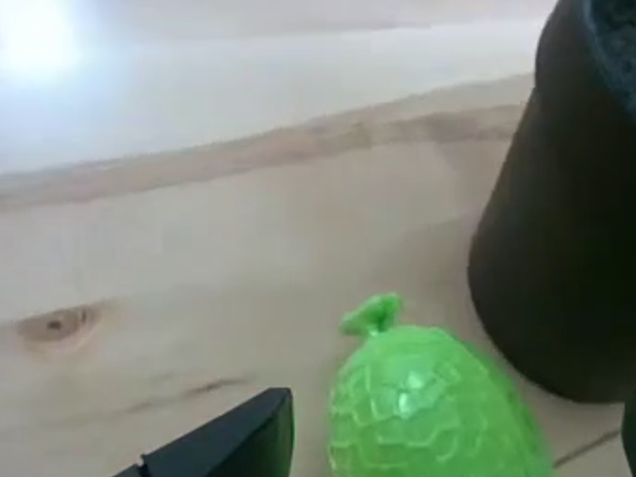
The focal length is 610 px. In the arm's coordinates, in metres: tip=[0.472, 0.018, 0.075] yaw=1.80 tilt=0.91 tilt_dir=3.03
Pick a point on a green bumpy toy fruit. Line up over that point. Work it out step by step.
Green bumpy toy fruit: pixel (441, 470)
Spot straight below the gripper: (422, 440)
Error right in the image ~ 0.004 m
Error up in the image ~ -0.006 m
Image right, in the arm's axes = (cos(yaw), sin(yaw)) = (cos(1.80), sin(1.80)) = (-0.227, 0.974)
Image up, in the arm's axes = (-sin(yaw), cos(yaw)) = (-0.974, -0.227)
Move = error right * image right + error up * image up = 0.004 * (-0.227, 0.974) + (-0.006) * (-0.974, -0.227) = (0.005, 0.005) m
Goal = tip + move = (0.472, 0.018) + (0.005, 0.005) = (0.477, 0.023) m
Length of the move = sqrt(0.005**2 + 0.005**2) = 0.007 m
Already lined up (within 0.02 m)? 0.007 < 0.02, so yes
